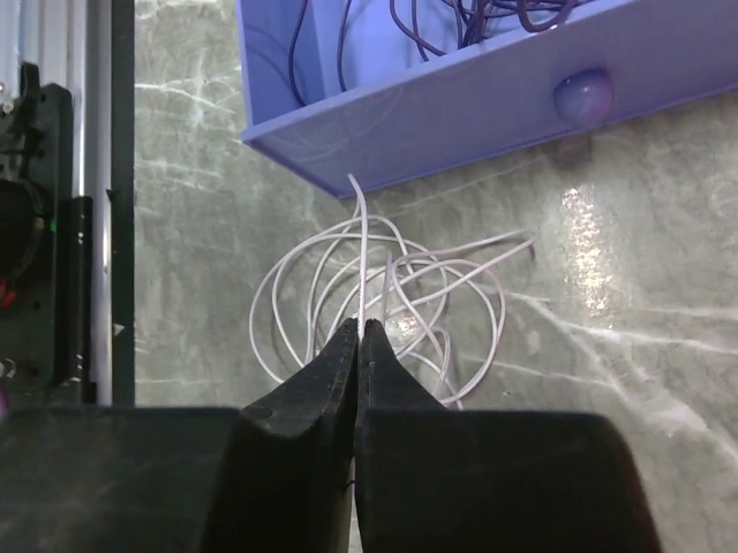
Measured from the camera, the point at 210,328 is 24 cm away.
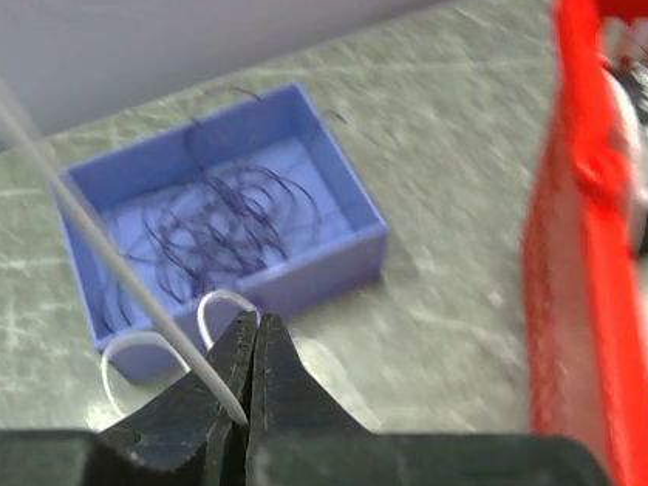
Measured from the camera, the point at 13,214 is 55 cm away.
